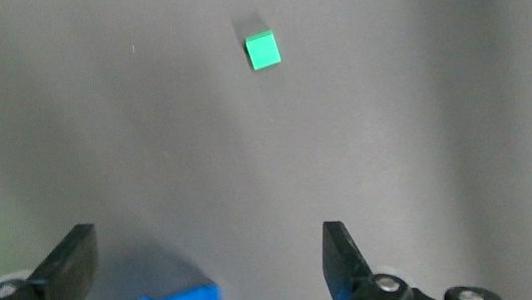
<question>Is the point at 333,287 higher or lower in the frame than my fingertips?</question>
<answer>Lower</answer>
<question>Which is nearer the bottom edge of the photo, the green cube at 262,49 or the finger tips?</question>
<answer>The finger tips</answer>
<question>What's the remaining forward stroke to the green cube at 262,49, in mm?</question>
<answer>342 mm</answer>
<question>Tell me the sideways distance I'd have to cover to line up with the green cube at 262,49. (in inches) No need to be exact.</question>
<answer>Right: 2 in</answer>
